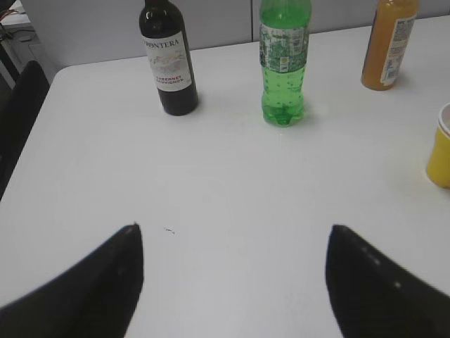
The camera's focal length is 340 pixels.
With x increasing toward the image's left edge, which of the sprite bottle located at x=285, y=19 or the paper cup located at x=438, y=169 has the larger x? Answer: The sprite bottle.
With x counting up from the image's left edge, would assigning the paper cup located at x=438, y=169's x to the sprite bottle located at x=285, y=19 by mistake give an x that is too large or too small? Answer: Too large.
